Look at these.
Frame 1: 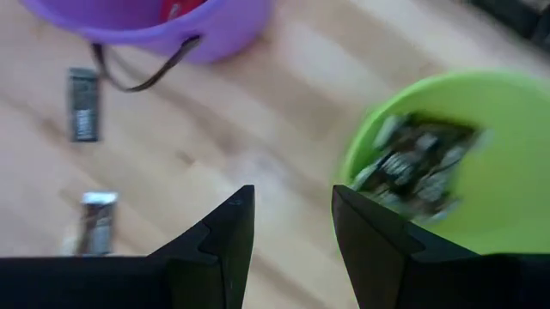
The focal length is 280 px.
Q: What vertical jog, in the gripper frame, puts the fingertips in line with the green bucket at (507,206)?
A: Down: 0.056 m
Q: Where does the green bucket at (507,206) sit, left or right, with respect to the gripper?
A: Right
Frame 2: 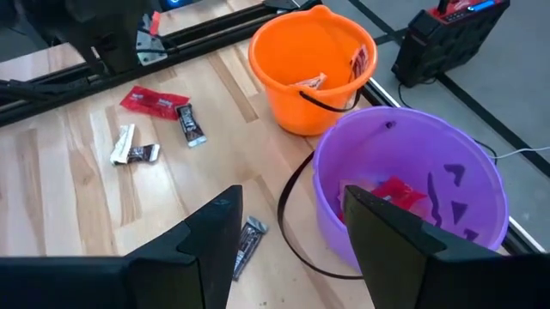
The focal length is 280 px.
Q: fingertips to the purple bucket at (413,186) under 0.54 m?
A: Yep
